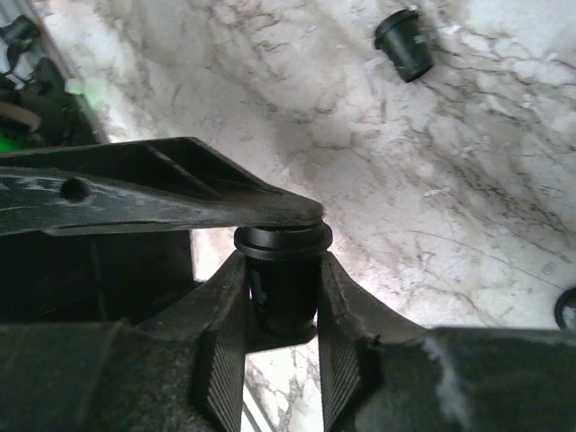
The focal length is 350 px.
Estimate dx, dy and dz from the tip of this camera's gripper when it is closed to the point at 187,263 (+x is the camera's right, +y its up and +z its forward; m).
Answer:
(-0.047, -0.005, 0.032)

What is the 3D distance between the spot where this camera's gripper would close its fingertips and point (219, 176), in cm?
4.3

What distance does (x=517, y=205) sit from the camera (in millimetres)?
242

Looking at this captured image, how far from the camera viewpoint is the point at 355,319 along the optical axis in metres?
0.08

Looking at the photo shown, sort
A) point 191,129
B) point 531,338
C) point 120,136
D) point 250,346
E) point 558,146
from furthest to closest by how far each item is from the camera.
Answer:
point 120,136
point 191,129
point 558,146
point 250,346
point 531,338

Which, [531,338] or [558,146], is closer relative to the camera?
[531,338]

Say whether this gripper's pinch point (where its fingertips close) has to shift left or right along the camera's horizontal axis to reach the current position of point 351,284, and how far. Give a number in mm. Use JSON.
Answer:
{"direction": "right", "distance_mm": 24}

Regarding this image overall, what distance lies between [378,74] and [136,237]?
226mm

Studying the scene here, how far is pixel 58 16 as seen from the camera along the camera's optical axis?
452 mm

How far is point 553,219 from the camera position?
233 millimetres

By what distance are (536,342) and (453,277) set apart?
0.814 ft

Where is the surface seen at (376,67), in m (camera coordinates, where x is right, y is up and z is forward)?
(0.070, 0.122, 0.283)

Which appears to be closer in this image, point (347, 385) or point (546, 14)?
point (347, 385)

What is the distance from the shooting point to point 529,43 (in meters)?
0.24

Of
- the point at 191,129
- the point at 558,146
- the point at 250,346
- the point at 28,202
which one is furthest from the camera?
the point at 191,129

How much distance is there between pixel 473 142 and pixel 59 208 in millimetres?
256

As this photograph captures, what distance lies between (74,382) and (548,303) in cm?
28.3

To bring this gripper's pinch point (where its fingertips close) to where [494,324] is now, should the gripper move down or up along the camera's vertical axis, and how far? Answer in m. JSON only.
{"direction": "down", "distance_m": 0.057}

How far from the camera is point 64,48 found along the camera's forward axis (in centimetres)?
44.7

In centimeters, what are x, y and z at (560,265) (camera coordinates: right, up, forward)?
(17.9, -3.1, 23.2)

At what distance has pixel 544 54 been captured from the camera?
9.31 inches

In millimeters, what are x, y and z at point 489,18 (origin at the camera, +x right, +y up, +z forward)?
(143, 143, 250)

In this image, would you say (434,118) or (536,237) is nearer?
(536,237)

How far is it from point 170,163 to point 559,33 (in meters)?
0.27

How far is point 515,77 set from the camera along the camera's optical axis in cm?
24.3

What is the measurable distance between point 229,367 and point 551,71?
0.914 ft

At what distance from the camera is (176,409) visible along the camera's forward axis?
0.170ft
